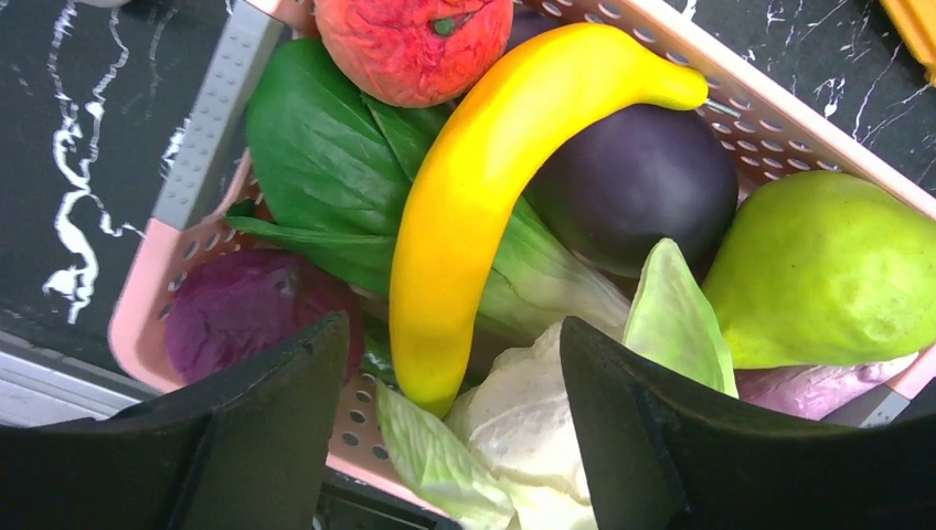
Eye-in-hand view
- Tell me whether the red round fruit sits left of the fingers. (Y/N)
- Y
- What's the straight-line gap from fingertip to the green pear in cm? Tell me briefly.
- approx 12.1 centimeters
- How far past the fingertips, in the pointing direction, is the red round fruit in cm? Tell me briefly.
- About 5.6 centimeters.
